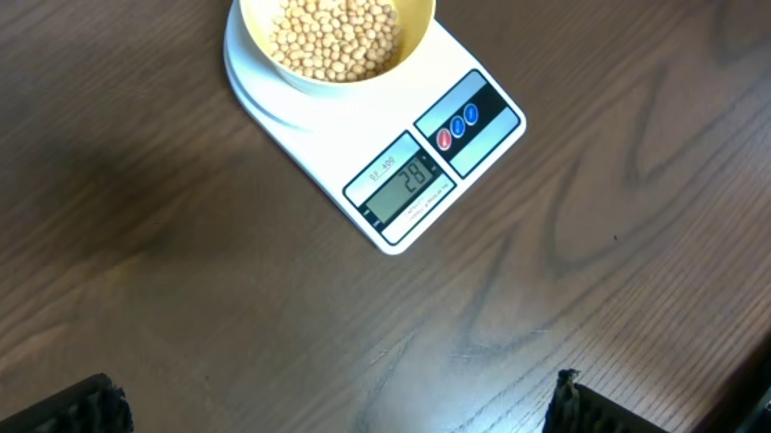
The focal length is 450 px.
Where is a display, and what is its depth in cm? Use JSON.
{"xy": [411, 179], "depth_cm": 32.7}
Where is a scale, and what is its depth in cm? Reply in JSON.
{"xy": [396, 147], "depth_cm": 32.7}
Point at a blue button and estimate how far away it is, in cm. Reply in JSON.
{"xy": [469, 112], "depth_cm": 33.6}
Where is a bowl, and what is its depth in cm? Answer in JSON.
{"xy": [260, 26], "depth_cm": 29.0}
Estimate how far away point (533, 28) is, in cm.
37.0
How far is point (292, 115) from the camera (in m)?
0.31
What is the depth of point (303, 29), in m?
0.30
